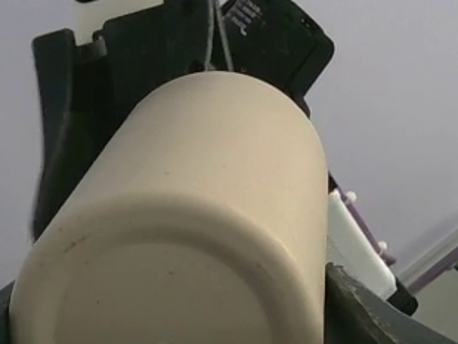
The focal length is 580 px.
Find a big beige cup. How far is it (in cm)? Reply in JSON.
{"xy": [167, 301], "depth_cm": 10.8}
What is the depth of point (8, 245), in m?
0.82
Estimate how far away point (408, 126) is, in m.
0.87
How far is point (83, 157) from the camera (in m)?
0.26
